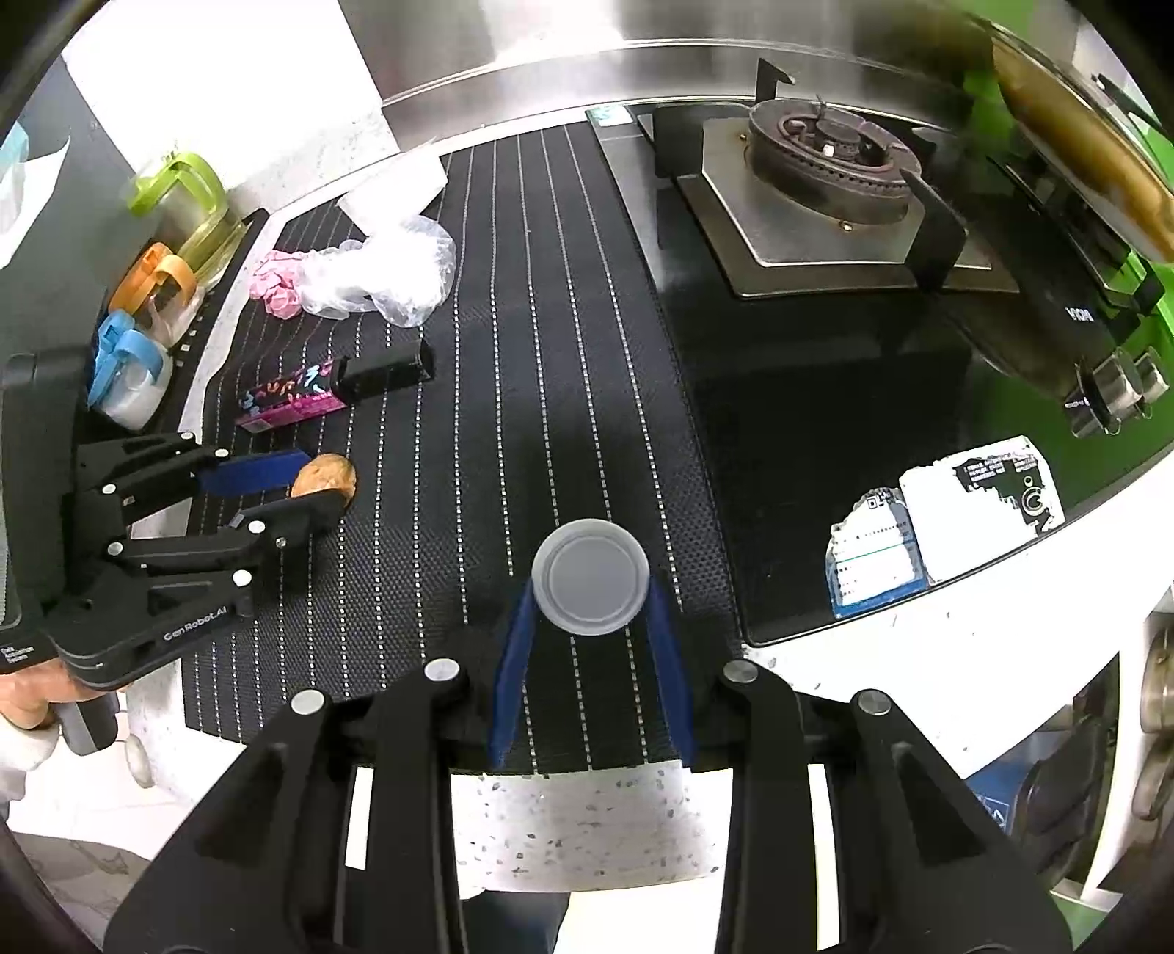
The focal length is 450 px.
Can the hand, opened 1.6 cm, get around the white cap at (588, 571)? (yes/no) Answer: no
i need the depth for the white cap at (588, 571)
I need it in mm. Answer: Roughly 124 mm.
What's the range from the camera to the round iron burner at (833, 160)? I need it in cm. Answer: Looks like 18.1 cm.
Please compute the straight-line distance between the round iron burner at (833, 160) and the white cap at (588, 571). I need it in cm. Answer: Roughly 25.6 cm.
